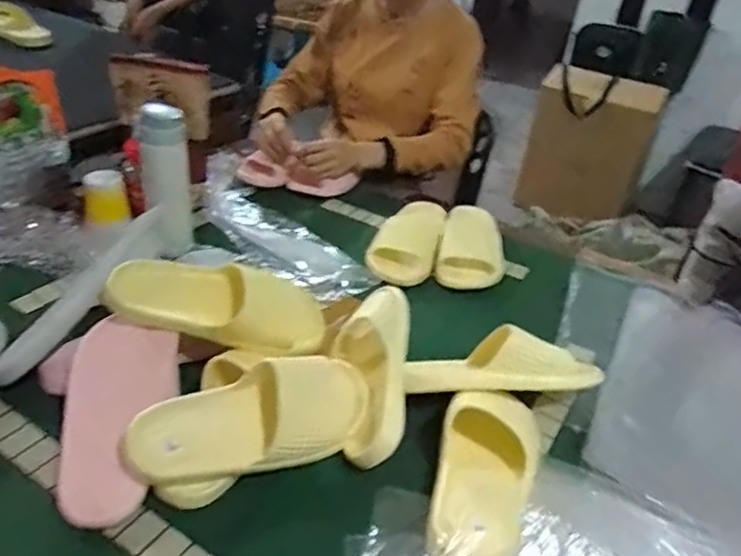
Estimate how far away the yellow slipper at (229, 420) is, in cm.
62.8
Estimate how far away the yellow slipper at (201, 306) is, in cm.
74.9
